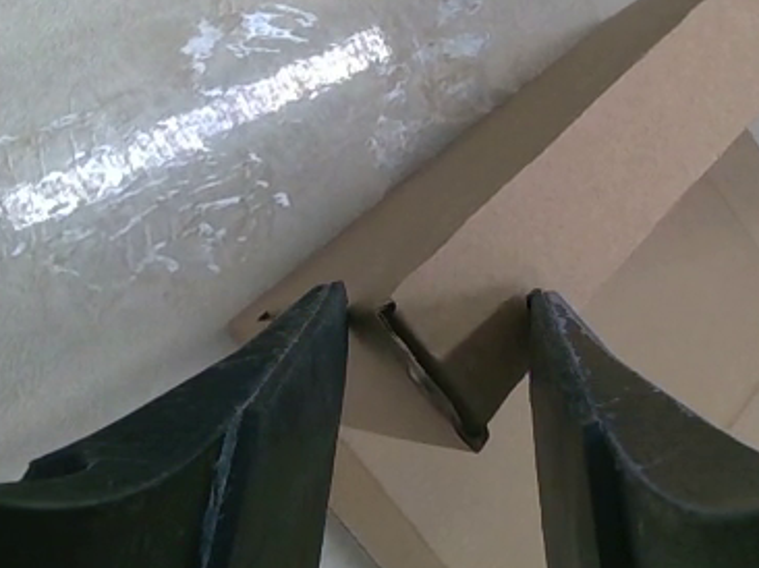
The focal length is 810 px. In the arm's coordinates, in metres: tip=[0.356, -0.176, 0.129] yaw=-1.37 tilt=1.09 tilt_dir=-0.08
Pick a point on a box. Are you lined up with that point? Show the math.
Box: at (616, 189)
Going straight down, the gripper lands at: (435, 303)
Gap right in the image ~ 0.036 m
Gap up in the image ~ 0.022 m
Image right, in the arm's axes = (cos(yaw), sin(yaw)) = (cos(-1.37), sin(-1.37)) = (0.199, -0.980)
Image up, in the arm's axes = (-sin(yaw), cos(yaw)) = (0.980, 0.199)
Move = gap right * image right + gap up * image up = 0.036 * (0.199, -0.980) + 0.022 * (0.980, 0.199) = (0.029, -0.031) m
Target = tip + move = (0.356, -0.176) + (0.029, -0.031) = (0.385, -0.207) m
Distance to move = sqrt(0.029**2 + (-0.031)**2) = 0.042 m
Lined up (within 0.02 m)? 0.042 >= 0.02, so no
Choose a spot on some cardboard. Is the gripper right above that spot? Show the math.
Cardboard: at (598, 148)
Going straight down, the gripper lands at: (435, 303)
Gap right in the image ~ 0.032 m
Gap up in the image ~ 0.031 m
Image right, in the arm's axes = (cos(yaw), sin(yaw)) = (cos(-1.37), sin(-1.37)) = (0.199, -0.980)
Image up, in the arm's axes = (-sin(yaw), cos(yaw)) = (0.980, 0.199)
Move = gap right * image right + gap up * image up = 0.032 * (0.199, -0.980) + 0.031 * (0.980, 0.199) = (0.037, -0.025) m
Target = tip + move = (0.356, -0.176) + (0.037, -0.025) = (0.393, -0.201) m
Distance to move = sqrt(0.037**2 + (-0.025)**2) = 0.045 m
Lined up (within 0.02 m)? 0.045 >= 0.02, so no
